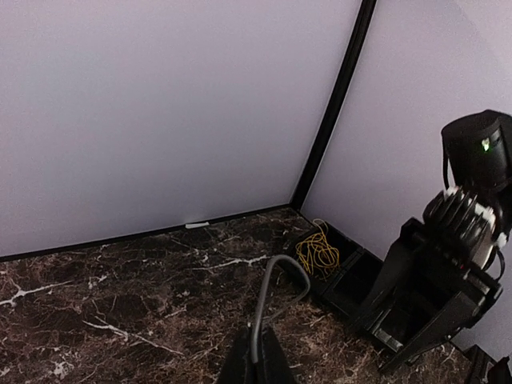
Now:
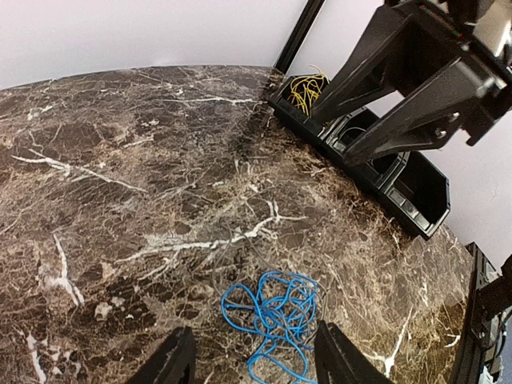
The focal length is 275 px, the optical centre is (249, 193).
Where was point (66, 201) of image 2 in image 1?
[127, 360]
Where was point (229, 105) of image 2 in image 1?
[246, 266]
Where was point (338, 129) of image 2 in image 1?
[335, 281]
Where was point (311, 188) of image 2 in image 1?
[308, 338]
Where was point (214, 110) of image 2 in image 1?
[233, 274]
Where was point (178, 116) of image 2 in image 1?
[204, 285]
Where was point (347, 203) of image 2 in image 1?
[339, 345]
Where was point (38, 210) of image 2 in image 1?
[109, 366]
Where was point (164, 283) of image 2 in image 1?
out of view
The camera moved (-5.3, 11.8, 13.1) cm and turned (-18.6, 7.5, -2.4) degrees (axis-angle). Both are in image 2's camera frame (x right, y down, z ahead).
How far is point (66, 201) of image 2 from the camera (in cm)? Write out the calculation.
Same point in image 1: (127, 360)
Lens distortion: too large to triangulate
Depth by eye: about 22.7 cm
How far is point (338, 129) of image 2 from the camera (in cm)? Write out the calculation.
Same point in image 1: (335, 281)
Lens distortion: too large to triangulate
Depth by eye: about 42.7 cm
